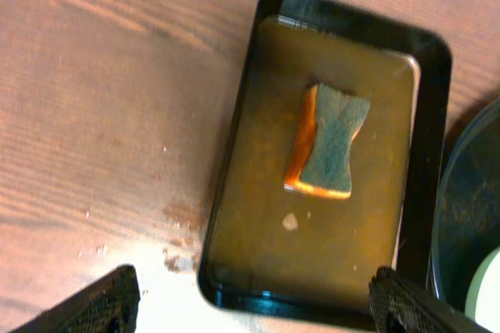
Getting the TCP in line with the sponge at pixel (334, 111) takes 7 cm right and 0 cm up.
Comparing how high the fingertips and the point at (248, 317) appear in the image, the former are higher.
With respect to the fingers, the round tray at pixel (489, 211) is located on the right.
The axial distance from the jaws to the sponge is 19 cm.
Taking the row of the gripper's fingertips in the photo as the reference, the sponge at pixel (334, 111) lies above it.
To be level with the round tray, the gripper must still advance 20 cm.
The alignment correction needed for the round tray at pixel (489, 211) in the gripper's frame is 24 cm right and 10 cm down.
